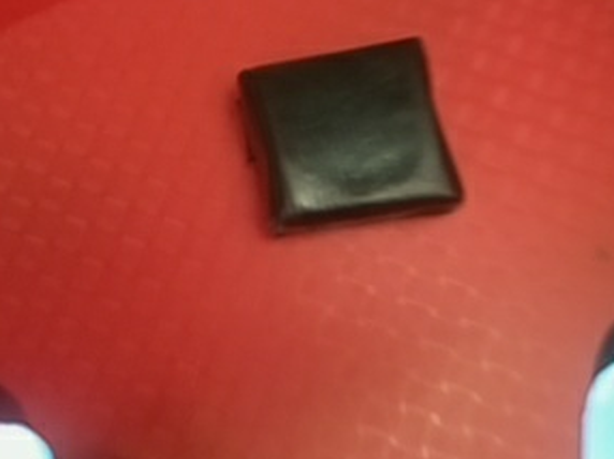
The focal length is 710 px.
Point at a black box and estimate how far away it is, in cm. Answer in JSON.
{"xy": [348, 131], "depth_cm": 16.6}
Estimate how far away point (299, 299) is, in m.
0.178
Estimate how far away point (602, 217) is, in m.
0.185
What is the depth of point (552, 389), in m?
0.174
